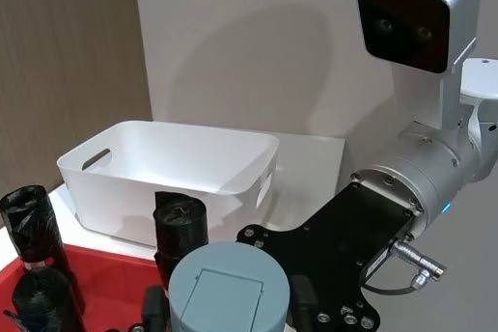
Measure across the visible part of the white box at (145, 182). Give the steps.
Physical span ≈ 30.1 cm
Opposite edges: (62, 174), (269, 194)
Span in pixels = sqrt((269 - 62)^2 + (194 - 174)^2) = 208 px
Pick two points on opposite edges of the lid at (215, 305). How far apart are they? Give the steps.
Physical span ≈ 4.9 cm
Opposite edges: (170, 305), (288, 305)
Span in pixels = 288 - 170 = 118 px
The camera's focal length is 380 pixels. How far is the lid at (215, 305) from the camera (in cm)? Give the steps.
Depth = focal length * physical span / span in pixels = 380 * 4.9 / 118 = 15.8 cm
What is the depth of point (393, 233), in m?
0.213
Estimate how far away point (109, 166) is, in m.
0.669
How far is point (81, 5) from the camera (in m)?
0.717
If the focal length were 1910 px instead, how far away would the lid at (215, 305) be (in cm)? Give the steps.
Depth = focal length * physical span / span in pixels = 1910 * 4.9 / 118 = 79.3 cm
